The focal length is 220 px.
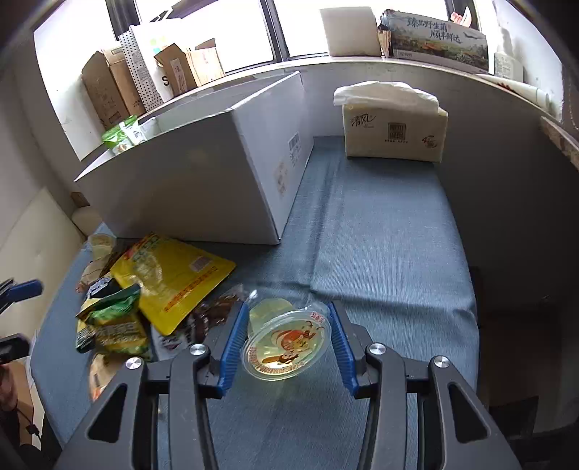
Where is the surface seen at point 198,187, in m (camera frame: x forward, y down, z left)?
(0.161, -0.049, 0.068)

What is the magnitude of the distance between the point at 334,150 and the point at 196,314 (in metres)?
0.277

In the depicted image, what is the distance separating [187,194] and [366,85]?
23.7 cm

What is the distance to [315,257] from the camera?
0.586 feet

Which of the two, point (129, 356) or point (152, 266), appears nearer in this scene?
point (129, 356)

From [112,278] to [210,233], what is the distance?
0.118 m

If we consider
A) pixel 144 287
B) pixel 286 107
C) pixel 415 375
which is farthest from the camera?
pixel 286 107

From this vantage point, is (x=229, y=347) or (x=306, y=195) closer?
(x=229, y=347)

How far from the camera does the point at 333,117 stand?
312 mm

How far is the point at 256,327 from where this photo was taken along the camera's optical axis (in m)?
0.104

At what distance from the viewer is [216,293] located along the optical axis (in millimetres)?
176

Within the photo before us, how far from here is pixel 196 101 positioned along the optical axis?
0.284m

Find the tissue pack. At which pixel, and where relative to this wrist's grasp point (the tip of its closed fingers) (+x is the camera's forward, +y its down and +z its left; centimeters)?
(394, 136), offset (9.6, -17.8, -13.4)

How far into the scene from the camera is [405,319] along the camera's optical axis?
0.129m

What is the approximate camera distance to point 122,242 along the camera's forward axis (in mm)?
267

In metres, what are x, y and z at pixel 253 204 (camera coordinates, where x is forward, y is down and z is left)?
(0.165, -0.034, 0.024)

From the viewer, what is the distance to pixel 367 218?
19.5 cm

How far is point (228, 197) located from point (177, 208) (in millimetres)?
63
